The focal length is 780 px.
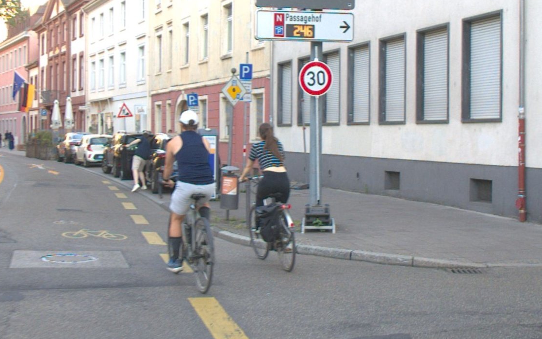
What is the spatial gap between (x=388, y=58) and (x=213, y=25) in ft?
49.3

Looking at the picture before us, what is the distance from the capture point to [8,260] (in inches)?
361

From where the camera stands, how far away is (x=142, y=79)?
45593 mm

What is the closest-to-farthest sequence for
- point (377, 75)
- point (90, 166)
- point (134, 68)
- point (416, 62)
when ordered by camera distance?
point (416, 62), point (377, 75), point (90, 166), point (134, 68)

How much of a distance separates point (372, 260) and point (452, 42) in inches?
286

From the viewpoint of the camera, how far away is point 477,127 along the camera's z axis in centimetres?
1596

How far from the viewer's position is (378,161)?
19993 mm

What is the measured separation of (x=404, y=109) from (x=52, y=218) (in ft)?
29.4

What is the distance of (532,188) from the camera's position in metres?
14.4

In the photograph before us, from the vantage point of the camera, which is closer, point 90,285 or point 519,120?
point 90,285

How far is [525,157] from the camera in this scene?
47.1 feet

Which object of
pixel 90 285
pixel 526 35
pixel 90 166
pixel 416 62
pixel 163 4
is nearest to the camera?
pixel 90 285

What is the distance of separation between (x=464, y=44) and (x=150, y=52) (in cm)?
2940

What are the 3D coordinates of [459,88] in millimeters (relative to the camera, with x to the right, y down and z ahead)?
(3961, -1615, 16502)

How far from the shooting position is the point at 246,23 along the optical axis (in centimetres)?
2956

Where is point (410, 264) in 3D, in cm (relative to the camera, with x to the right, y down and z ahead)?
(185, 121, 1054)

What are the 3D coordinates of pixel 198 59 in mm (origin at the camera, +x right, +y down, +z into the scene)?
(-3308, -4766, 35270)

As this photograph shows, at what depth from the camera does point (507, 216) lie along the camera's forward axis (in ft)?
48.5

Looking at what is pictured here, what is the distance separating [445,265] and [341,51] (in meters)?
11.8

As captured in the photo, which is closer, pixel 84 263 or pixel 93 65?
pixel 84 263

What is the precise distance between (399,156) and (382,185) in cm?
116

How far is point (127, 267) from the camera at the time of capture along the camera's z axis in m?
8.91
